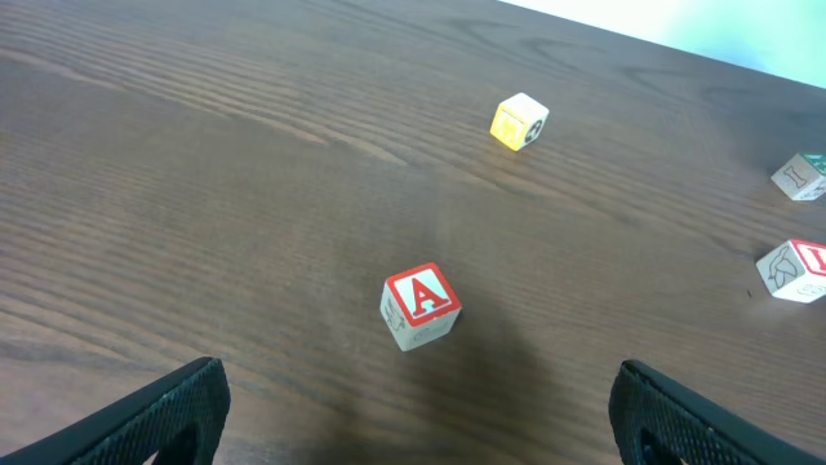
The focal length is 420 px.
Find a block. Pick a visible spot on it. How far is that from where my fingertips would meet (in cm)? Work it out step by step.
Where the fingertips would meet: at (411, 381), depth: about 9.5 cm
Block: at (420, 302), depth: about 20.7 cm
Ahead = object depth - fingertip depth = 20.7 - 9.5 = 11.2 cm
Right of the fingertips: about 0.3 cm
Down from the fingertips: about 0.0 cm
Total distance = sqrt(ahead^2 + right^2 + down^2) = sqrt(11.2^2 + 0.3^2 + 0.0^2) = 11.2 cm
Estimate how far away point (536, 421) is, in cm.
21.0
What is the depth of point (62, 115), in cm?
28.3
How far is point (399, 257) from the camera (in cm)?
25.8
